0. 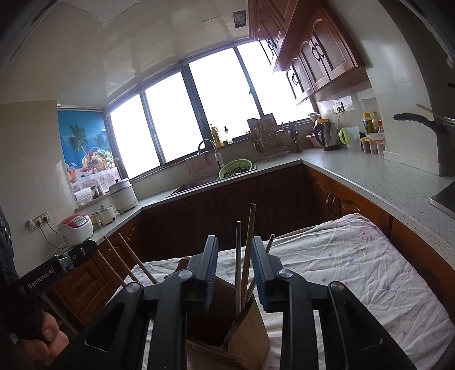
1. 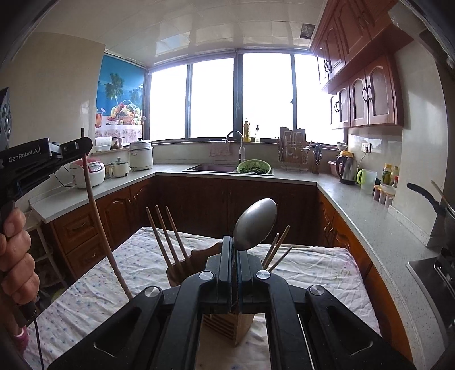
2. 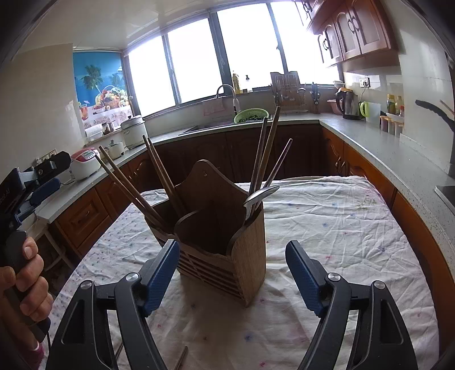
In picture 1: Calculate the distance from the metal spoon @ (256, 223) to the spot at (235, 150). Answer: It comes to 1.84 m.
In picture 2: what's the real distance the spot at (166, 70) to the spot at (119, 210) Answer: They're about 1.81 m apart.
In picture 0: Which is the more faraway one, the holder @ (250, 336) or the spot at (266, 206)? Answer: That would be the spot at (266, 206).
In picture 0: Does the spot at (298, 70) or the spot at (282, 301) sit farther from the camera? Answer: The spot at (298, 70) sits farther back.
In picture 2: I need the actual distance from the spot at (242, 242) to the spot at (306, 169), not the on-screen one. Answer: Roughly 1.29 m.
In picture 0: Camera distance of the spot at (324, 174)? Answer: About 0.80 m from the camera.
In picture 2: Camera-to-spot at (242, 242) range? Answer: Estimated at 0.16 m.
